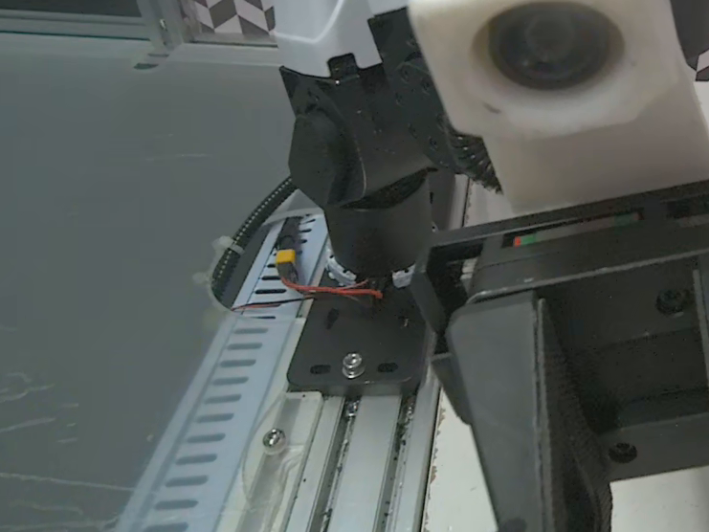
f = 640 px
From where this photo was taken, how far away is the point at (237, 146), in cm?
Around 58.4 cm.
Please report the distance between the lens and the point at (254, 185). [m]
Around 0.543 m.
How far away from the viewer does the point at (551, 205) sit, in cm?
Around 15.4 cm.
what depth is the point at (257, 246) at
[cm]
Around 48.7 cm.
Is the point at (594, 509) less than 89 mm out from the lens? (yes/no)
No.
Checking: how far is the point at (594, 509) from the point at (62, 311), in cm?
Around 40.1 cm.
